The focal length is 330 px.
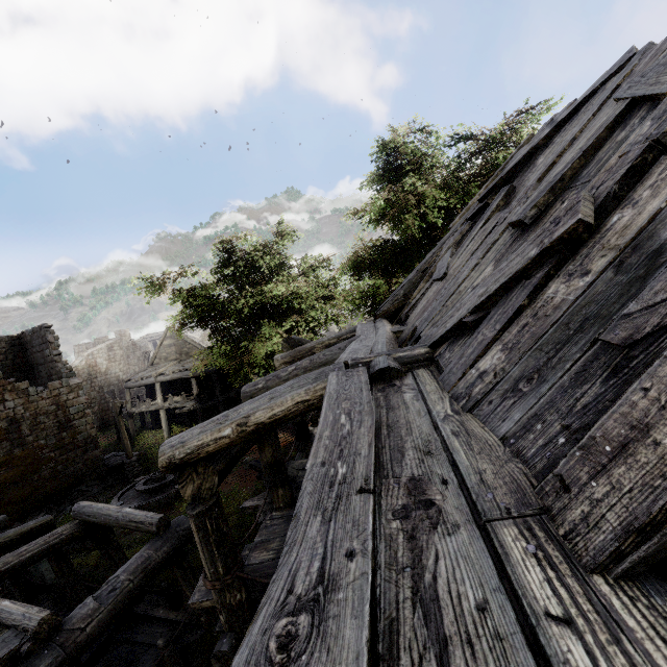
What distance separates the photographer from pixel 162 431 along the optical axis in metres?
29.8

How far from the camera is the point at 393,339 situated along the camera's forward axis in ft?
16.0

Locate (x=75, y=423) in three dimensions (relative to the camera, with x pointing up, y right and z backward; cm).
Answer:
(-533, -1525, -1972)

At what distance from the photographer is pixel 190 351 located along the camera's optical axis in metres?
28.5

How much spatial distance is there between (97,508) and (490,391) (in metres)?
9.42

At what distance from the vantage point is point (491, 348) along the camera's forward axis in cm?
237

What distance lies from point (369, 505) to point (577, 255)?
202 centimetres

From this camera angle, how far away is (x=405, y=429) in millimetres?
2096

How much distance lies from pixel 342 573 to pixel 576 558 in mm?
719

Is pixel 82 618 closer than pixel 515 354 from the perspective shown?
No

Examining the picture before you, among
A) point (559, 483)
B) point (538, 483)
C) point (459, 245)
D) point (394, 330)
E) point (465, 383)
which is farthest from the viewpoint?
point (459, 245)

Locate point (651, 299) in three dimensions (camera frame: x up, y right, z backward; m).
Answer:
(0.14, 1.33, -1.40)

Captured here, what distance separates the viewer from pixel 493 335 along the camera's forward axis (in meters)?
2.41

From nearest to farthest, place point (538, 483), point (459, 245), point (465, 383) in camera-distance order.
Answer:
point (538, 483), point (465, 383), point (459, 245)

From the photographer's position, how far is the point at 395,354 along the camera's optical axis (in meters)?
3.57

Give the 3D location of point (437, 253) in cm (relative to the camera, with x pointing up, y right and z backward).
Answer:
(177, 230, -741)

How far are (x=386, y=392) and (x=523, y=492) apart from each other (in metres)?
1.58

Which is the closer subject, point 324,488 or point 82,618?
point 324,488

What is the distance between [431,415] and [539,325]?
34.0 inches

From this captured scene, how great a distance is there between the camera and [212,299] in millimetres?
14695

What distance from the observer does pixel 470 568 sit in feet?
3.48

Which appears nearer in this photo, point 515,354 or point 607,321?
point 607,321

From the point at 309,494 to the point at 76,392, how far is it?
79.3 ft
